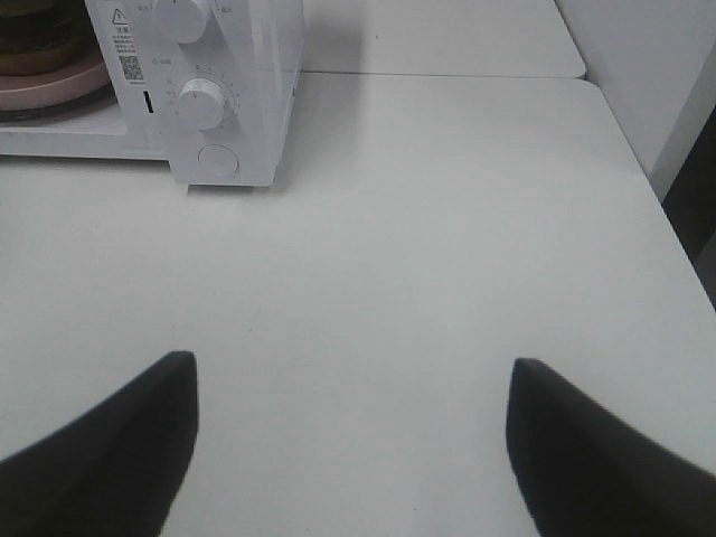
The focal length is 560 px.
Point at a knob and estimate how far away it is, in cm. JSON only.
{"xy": [182, 19], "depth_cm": 39.6}
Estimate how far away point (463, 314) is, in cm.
44.2
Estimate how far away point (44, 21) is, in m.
0.56
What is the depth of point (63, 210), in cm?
51.8
